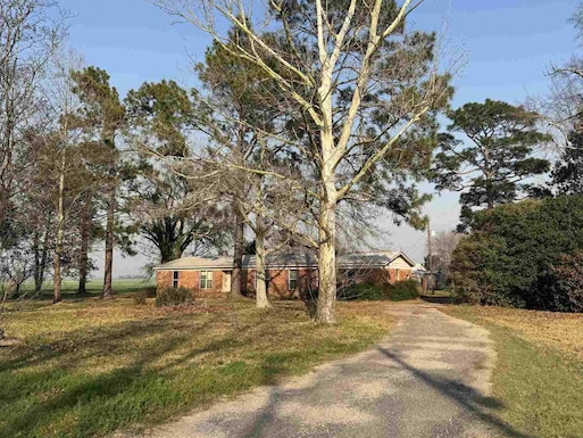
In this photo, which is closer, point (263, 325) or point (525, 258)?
point (263, 325)

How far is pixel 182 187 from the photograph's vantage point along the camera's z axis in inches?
1161

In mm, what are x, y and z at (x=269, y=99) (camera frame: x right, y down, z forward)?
(-735, -4080, 17897)

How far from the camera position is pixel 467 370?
832 cm

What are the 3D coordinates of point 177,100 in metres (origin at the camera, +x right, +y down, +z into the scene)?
(-4.59, -4.78, 21.25)

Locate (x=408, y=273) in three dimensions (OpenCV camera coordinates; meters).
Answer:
(8.09, 3.76, 36.21)

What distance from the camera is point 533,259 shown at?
76.4 ft

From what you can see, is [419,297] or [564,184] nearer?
[419,297]

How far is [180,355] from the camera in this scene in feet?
31.0

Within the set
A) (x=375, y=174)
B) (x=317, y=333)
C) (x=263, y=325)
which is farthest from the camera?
(x=375, y=174)

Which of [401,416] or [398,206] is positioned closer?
[401,416]

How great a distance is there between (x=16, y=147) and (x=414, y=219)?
18.6 metres

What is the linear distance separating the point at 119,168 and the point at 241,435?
2826cm

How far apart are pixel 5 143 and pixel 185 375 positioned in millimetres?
4167

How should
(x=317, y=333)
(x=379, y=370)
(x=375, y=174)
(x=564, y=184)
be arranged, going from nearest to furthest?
(x=379, y=370) < (x=317, y=333) < (x=375, y=174) < (x=564, y=184)

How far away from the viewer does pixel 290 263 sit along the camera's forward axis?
34.7m

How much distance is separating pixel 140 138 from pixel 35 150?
1140 centimetres

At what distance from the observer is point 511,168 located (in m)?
41.4

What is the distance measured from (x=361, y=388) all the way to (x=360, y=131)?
11.4 metres

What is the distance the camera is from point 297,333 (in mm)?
12647

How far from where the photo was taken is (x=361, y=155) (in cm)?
1770

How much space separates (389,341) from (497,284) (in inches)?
569

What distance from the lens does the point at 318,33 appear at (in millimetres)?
14986
